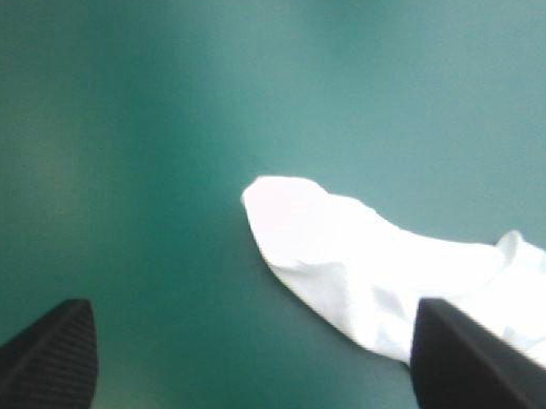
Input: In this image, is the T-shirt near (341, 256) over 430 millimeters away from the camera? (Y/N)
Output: N
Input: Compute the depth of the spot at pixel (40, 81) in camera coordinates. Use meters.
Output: about 0.409 meters
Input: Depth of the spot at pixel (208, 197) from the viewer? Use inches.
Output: about 14.5 inches
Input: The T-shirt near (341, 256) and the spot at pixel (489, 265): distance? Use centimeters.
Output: about 9.4 centimeters
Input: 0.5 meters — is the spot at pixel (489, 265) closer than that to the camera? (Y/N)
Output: Y
